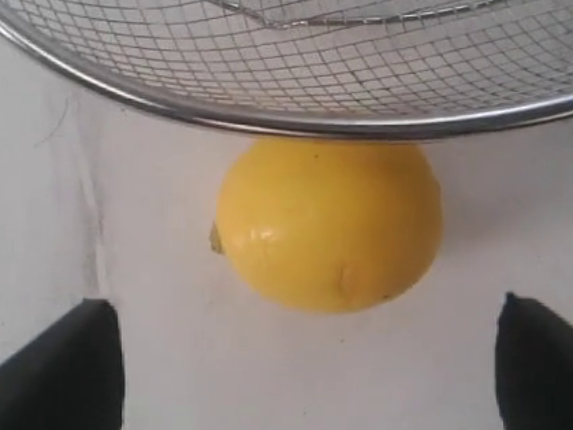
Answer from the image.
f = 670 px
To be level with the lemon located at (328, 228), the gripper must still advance 5.4 centimetres.
